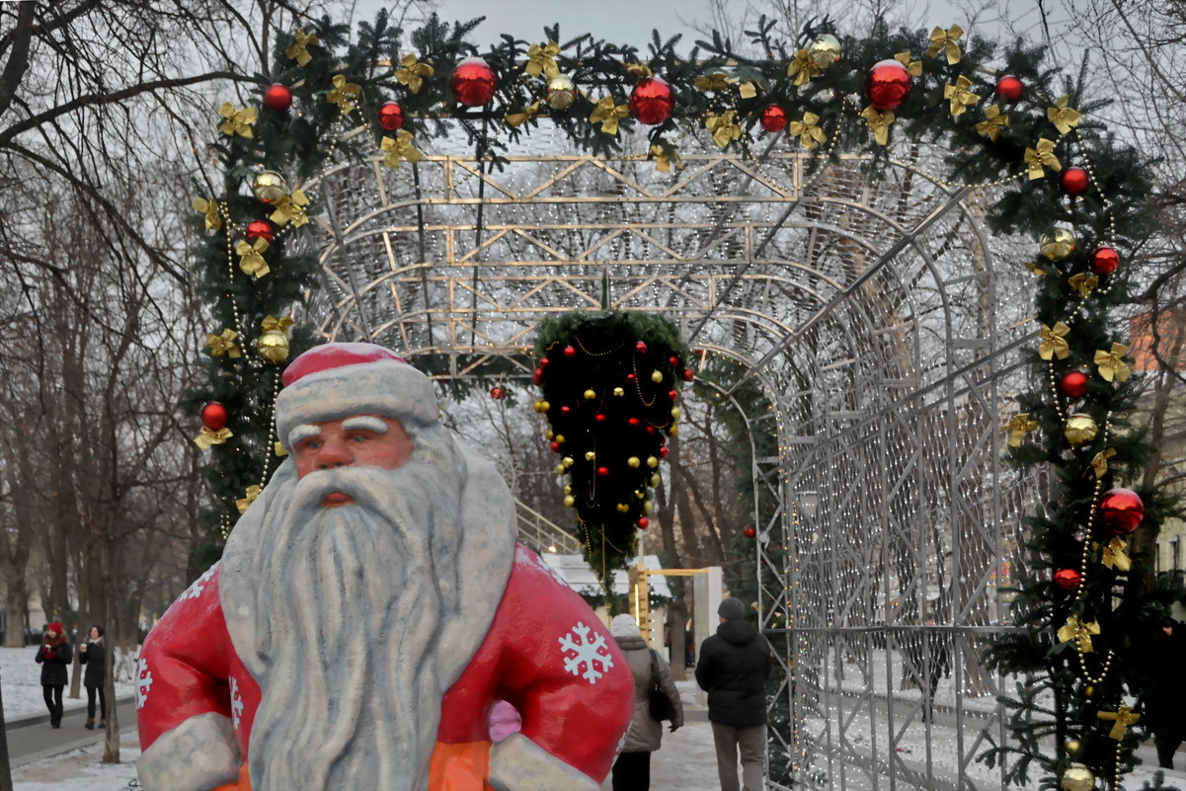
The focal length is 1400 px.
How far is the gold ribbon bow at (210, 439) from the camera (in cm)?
590.2
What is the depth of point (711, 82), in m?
6.191
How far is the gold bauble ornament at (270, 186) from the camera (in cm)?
594.5
